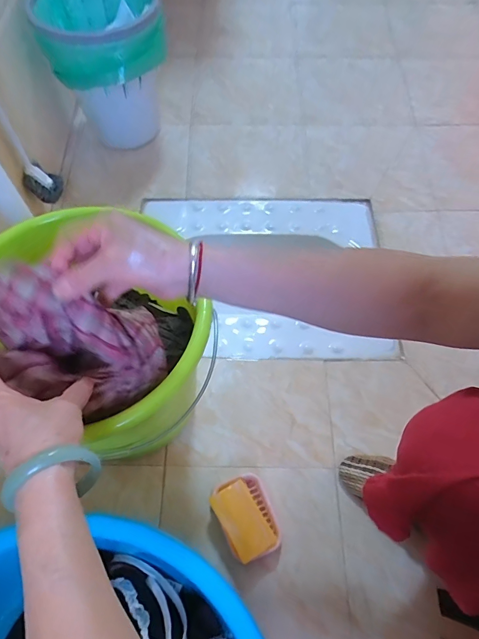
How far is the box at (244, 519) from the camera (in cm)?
59.4
